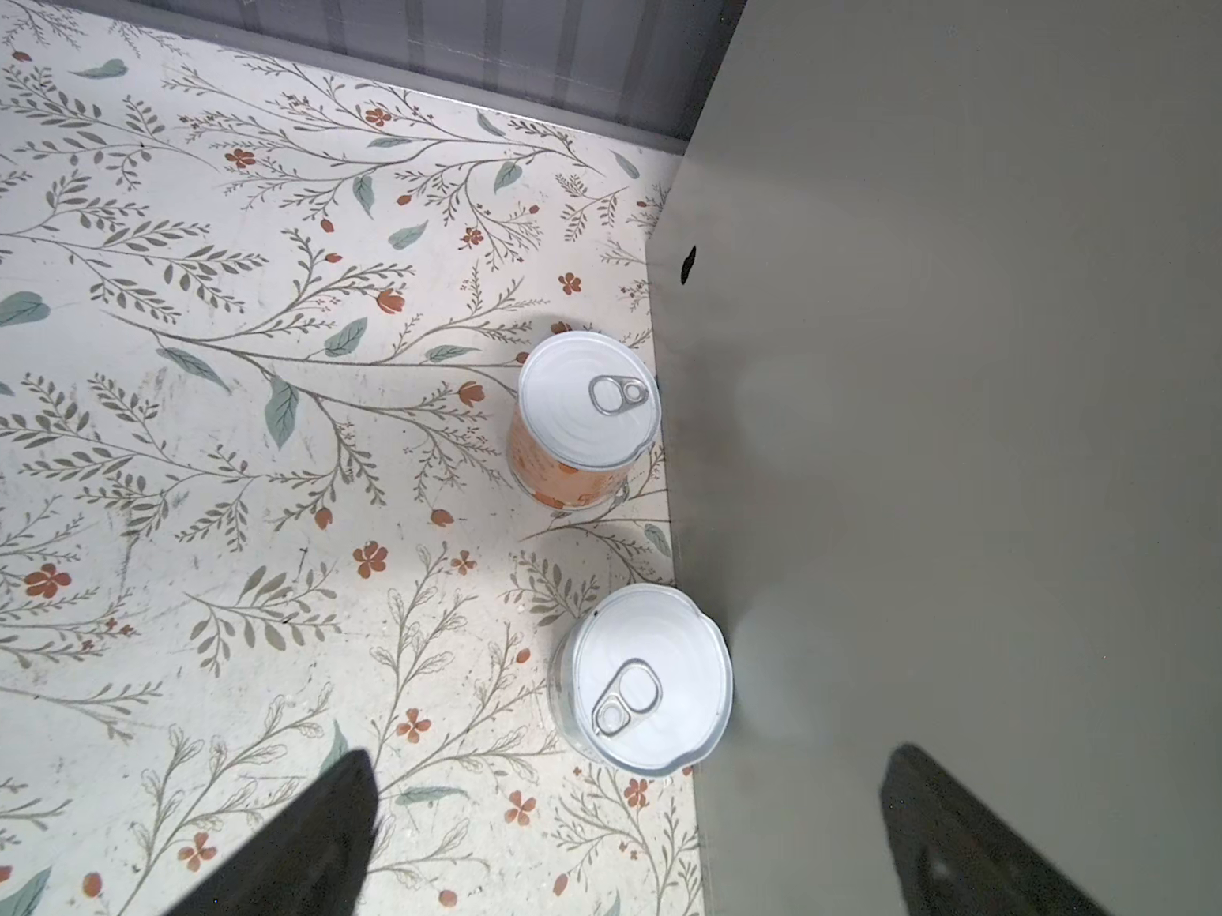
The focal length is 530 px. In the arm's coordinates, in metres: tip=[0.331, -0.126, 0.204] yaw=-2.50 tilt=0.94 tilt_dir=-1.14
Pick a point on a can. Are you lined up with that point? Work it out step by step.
Can: at (584, 426)
Going straight down, the gripper lands at: (517, 759)
Gap right in the image: about 0.015 m
Gap up in the image: about 0.141 m
Image right, in the arm's axes = (cos(yaw), sin(yaw)) = (cos(-2.50), sin(-2.50)) = (-0.801, -0.598)
Image up, in the arm's axes = (-sin(yaw), cos(yaw)) = (0.598, -0.801)
Move = gap right * image right + gap up * image up = 0.015 * (-0.801, -0.598) + 0.141 * (0.598, -0.801) = (0.072, -0.122) m
Goal = tip + move = (0.331, -0.126) + (0.072, -0.122) = (0.403, -0.248) m
Distance to move = sqrt(0.072^2 + (-0.122)^2) = 0.142 m
Lined up (within 0.02 m)? 0.142 >= 0.02, so no
